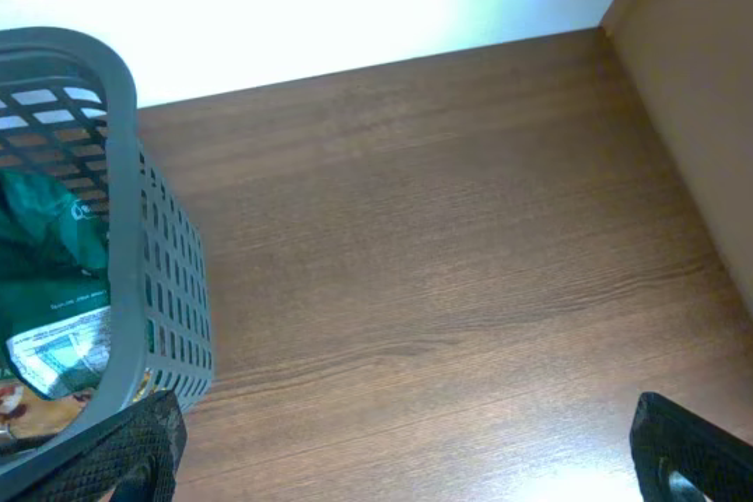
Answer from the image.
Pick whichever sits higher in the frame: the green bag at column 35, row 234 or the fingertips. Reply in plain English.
The green bag at column 35, row 234 is higher in the frame.
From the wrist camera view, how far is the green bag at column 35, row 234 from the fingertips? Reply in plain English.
Distance is 13.3 inches.
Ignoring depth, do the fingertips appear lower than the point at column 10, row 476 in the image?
No.
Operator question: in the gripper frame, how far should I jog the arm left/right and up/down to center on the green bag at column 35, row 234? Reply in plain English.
It's 10.1 inches left and 1.9 inches down.
